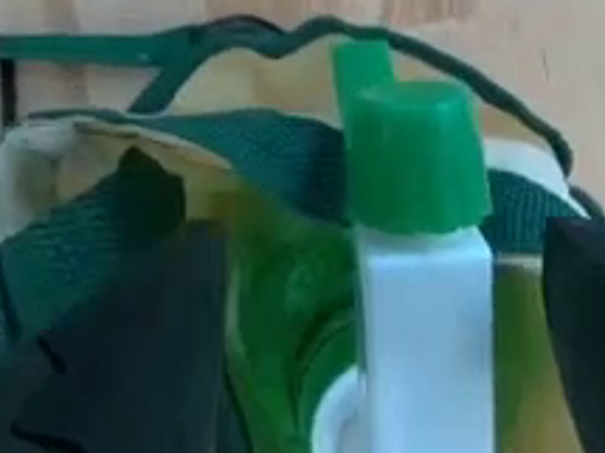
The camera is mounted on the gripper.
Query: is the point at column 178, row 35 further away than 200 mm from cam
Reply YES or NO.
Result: YES.
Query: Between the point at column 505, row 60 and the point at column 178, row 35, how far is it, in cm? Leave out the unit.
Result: 10.3
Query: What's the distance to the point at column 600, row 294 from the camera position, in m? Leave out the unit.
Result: 0.091
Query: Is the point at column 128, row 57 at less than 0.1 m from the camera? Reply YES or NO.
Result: NO.
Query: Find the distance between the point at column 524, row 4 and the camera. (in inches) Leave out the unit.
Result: 10.9
